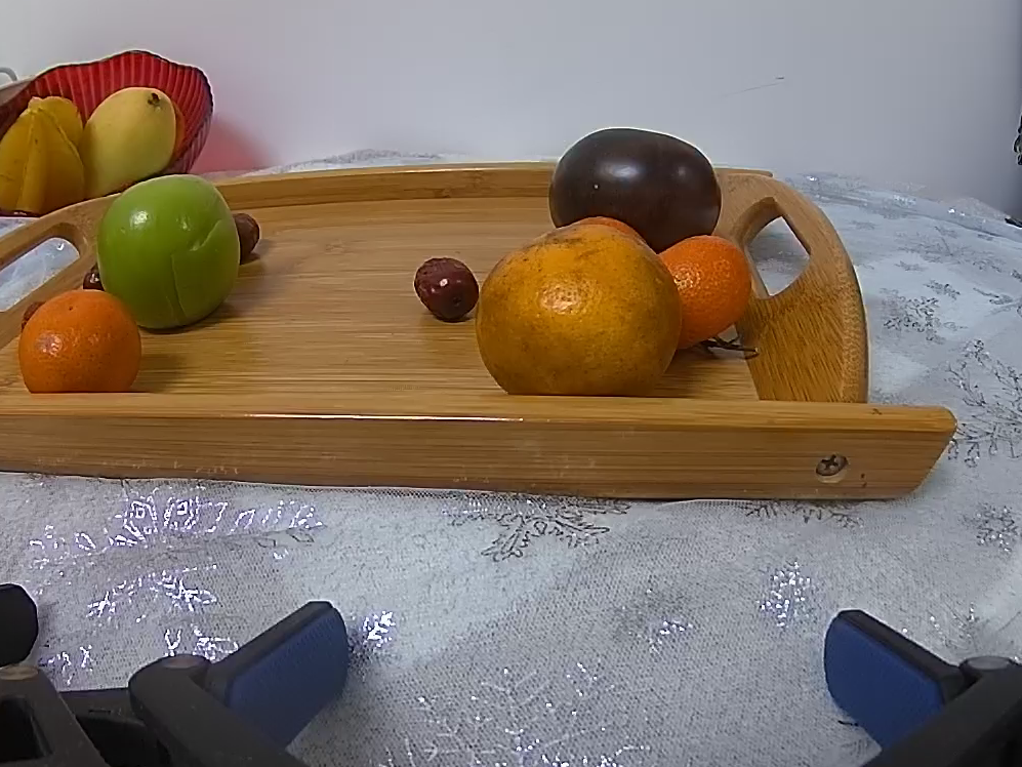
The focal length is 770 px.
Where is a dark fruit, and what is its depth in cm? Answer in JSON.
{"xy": [656, 184], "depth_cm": 26.2}
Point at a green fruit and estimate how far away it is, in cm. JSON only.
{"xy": [166, 240], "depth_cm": 23.5}
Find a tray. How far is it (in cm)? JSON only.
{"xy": [320, 374], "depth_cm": 23.0}
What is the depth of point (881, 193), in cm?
52.0
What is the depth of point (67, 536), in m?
0.173
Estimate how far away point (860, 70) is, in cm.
58.5
